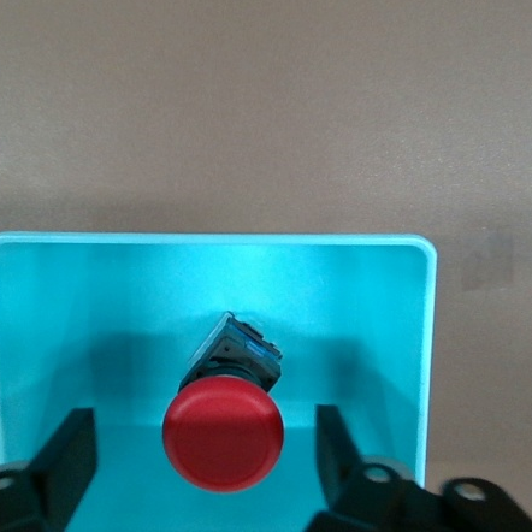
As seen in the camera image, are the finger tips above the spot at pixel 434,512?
yes
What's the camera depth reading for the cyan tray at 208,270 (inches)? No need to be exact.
9 inches
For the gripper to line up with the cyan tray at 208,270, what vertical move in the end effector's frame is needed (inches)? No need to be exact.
2 inches up
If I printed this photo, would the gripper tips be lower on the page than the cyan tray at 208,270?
yes
